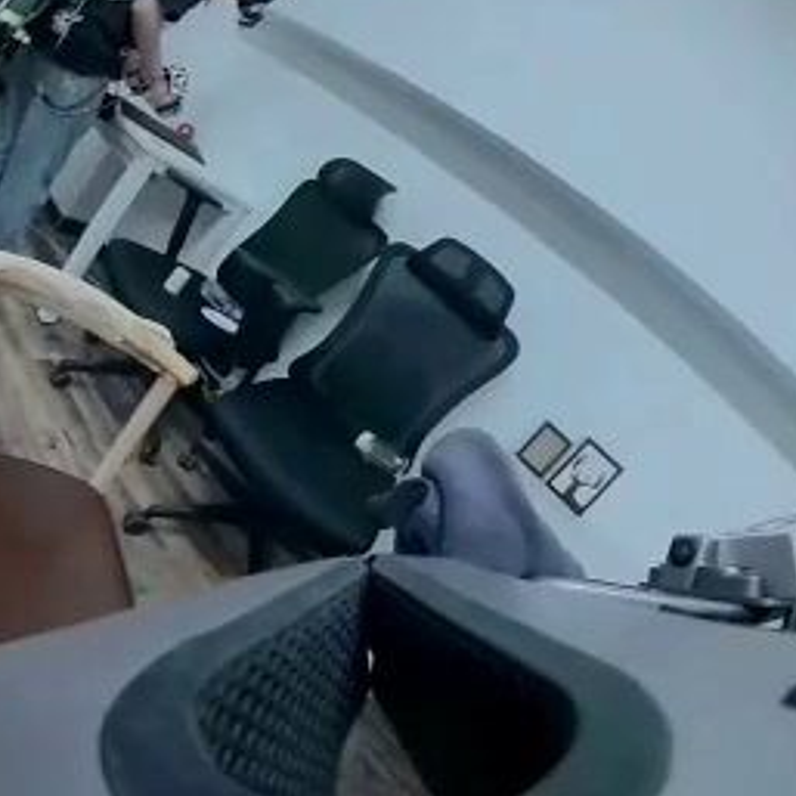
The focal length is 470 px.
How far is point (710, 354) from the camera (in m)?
1.253
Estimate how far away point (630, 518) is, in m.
1.298
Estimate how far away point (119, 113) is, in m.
1.405
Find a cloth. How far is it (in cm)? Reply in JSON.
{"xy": [478, 515], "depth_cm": 18.0}
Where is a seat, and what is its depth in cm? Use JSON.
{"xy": [305, 450], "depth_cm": 116.7}
